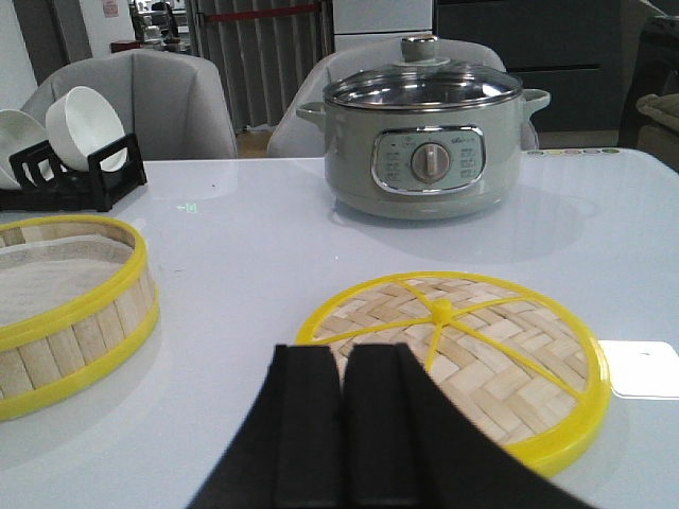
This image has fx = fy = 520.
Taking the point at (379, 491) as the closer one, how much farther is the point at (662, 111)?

about 139.4 cm

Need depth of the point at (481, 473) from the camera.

about 7.2 cm

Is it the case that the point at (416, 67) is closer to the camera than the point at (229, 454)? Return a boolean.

false

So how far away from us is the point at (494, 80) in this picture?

about 62.2 cm

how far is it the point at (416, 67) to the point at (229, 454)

about 59.0 cm

